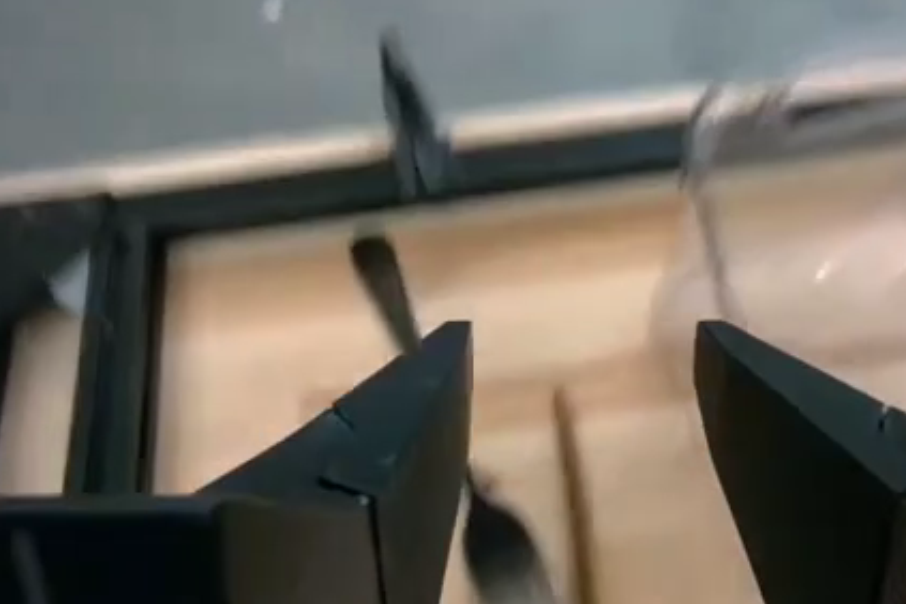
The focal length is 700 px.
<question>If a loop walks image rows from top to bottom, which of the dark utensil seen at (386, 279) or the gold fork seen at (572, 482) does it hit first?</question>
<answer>the dark utensil</answer>
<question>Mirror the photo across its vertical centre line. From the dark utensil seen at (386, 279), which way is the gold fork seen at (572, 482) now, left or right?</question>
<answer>left</answer>
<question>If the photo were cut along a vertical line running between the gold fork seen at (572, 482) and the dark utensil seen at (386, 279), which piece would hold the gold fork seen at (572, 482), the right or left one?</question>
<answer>right</answer>
